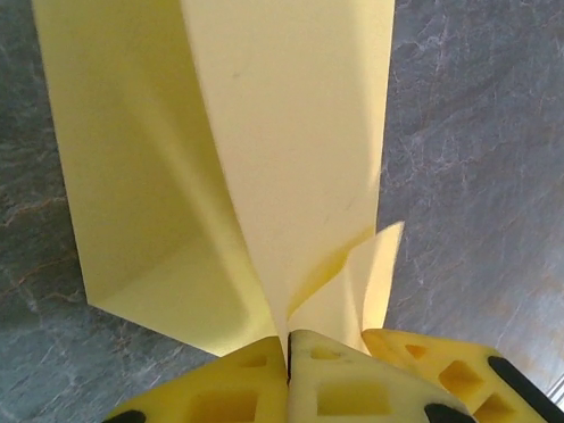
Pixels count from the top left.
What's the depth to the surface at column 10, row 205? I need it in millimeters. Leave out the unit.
84
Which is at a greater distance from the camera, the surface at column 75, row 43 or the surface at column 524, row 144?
surface at column 524, row 144
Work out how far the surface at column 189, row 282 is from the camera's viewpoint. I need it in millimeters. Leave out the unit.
110
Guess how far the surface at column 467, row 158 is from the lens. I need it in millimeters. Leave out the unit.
196
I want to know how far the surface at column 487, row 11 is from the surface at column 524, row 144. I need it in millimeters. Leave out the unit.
92
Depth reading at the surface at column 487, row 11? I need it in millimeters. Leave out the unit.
169
